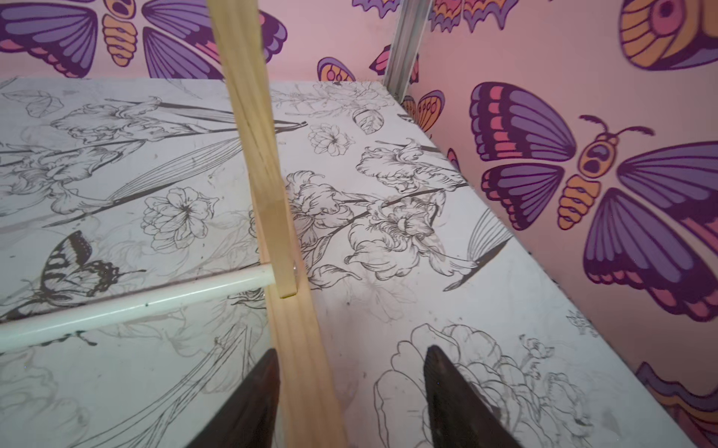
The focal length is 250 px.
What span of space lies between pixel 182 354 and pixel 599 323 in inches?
13.54

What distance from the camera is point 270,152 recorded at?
0.309 feet

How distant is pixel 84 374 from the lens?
13.5 cm

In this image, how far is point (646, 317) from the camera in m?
0.207

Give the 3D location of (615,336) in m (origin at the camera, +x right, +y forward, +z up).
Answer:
(0.236, 0.226, -0.098)

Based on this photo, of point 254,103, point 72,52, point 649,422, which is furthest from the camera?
point 72,52

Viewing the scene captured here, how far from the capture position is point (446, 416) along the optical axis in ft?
0.255

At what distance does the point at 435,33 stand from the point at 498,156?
0.214m

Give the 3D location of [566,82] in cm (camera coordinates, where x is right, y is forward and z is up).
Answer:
(20.0, 23.6, 12.0)

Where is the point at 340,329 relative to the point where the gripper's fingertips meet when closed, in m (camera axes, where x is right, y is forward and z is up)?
(-0.009, 0.075, -0.018)

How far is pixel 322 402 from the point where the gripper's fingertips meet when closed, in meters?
0.055

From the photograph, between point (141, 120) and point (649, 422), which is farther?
point (141, 120)

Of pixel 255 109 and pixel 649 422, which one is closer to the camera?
pixel 255 109

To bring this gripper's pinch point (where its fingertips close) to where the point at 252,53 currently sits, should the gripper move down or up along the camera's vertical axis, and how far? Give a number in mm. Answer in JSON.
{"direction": "up", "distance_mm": 94}

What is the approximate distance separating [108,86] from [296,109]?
0.229 m

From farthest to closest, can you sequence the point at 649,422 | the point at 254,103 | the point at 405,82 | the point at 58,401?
the point at 405,82 > the point at 649,422 > the point at 58,401 > the point at 254,103

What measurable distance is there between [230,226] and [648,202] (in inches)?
13.09

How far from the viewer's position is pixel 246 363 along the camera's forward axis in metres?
0.150

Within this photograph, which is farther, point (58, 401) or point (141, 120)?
point (141, 120)

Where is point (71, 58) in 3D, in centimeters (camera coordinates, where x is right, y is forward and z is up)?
(-35.8, 32.0, 19.1)

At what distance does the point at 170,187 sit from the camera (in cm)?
22.7

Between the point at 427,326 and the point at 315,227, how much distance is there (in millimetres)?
115

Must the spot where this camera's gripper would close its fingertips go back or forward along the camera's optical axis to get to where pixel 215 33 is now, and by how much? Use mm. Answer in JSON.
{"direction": "back", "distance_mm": 29}

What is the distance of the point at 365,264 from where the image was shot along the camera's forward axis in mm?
207

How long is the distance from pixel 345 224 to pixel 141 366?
16.0 cm

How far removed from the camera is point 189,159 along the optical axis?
0.834ft

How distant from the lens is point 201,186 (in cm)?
23.3
